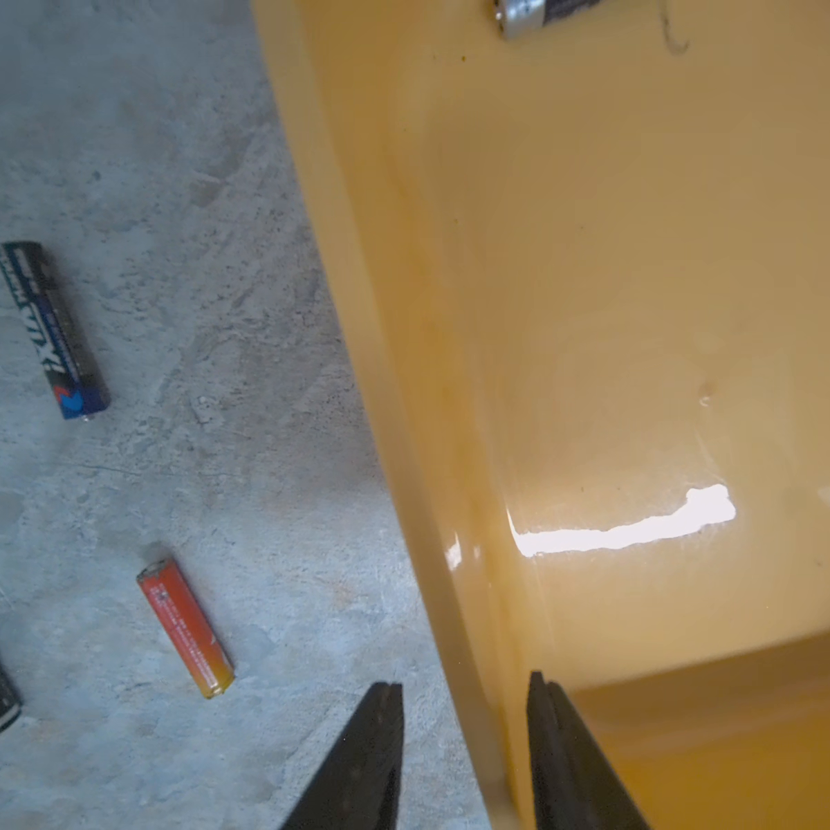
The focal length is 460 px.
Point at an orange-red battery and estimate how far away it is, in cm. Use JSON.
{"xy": [160, 580], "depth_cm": 13.7}
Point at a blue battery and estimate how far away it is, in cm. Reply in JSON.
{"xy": [23, 261], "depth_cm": 11.4}
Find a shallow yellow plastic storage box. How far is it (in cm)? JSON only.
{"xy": [770, 503], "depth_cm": 14.1}
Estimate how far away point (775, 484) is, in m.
0.140
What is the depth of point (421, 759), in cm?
16.4
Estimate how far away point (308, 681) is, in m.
0.155
